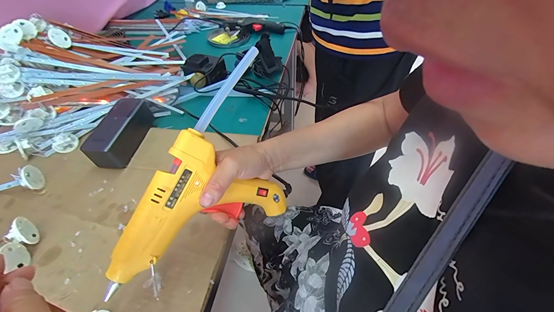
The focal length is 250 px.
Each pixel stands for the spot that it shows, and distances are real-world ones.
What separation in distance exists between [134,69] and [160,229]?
1.516 ft

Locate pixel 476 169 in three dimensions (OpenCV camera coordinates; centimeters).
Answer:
(10.4, 0.7, 13.0)

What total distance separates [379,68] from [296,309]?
49.3cm

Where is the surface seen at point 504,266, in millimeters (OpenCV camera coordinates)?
(97, 47, 107)

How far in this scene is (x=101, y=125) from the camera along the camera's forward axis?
0.427 metres

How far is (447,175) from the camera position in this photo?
0.168m

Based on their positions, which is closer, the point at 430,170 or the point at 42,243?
the point at 430,170

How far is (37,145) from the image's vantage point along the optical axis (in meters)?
0.454

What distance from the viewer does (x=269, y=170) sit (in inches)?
12.62

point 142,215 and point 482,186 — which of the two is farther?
point 142,215

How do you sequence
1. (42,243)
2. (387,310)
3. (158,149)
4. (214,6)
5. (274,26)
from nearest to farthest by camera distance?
(387,310) < (42,243) < (158,149) < (274,26) < (214,6)

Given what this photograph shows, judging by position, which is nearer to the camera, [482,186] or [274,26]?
[482,186]

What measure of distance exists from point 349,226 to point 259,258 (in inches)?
19.63

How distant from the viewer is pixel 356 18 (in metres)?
0.509

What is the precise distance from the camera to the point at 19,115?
0.474 meters

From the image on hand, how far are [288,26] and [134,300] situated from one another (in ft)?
2.751

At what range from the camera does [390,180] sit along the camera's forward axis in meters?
0.207

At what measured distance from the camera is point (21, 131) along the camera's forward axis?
0.450 meters

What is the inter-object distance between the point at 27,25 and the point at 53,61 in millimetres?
127

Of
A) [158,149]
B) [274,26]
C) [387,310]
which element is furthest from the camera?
[274,26]

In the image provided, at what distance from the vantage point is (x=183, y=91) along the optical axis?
1.885ft

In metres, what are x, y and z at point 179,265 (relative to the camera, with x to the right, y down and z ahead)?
(-0.119, 0.134, 0.306)

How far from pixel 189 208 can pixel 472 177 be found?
248 millimetres
